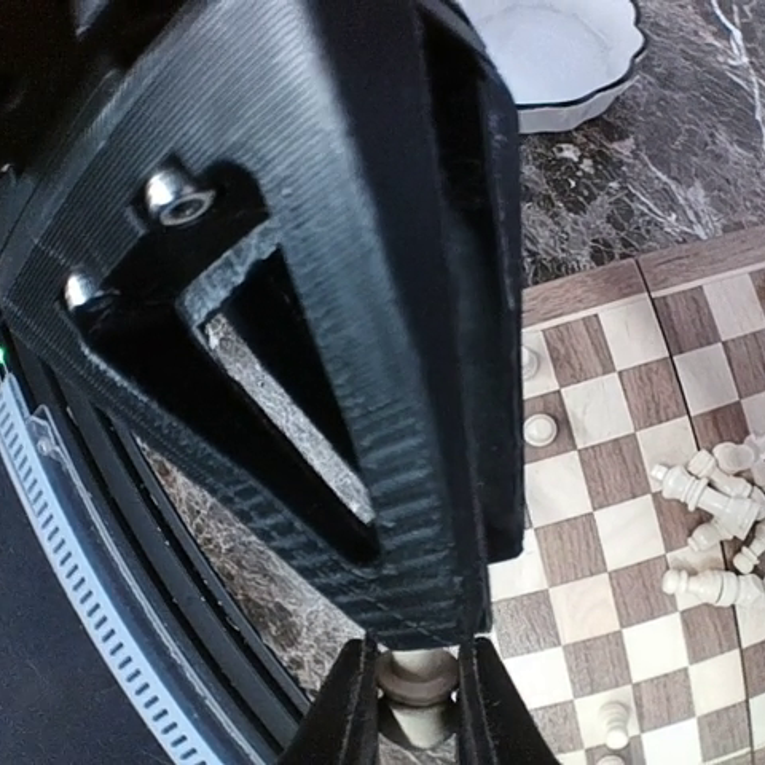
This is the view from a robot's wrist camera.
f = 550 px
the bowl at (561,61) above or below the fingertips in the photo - Above
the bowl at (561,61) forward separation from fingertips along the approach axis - 302 millimetres
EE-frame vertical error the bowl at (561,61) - Up 145 millimetres
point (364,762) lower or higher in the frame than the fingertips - Lower
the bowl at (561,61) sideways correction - Right 93 millimetres
